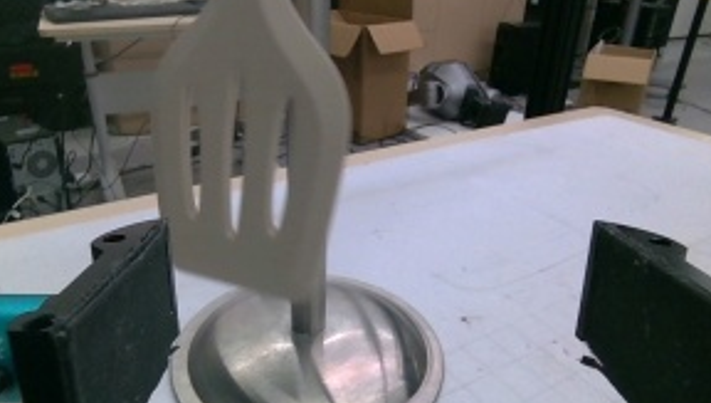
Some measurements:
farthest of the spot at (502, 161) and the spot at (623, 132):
the spot at (623, 132)
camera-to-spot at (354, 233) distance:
42.6cm
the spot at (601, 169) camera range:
57.0cm
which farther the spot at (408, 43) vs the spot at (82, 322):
the spot at (408, 43)
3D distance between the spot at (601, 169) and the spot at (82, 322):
58.6cm
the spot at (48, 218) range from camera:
44.1cm
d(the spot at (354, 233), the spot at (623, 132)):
44.1cm
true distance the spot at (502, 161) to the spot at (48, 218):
44.3cm
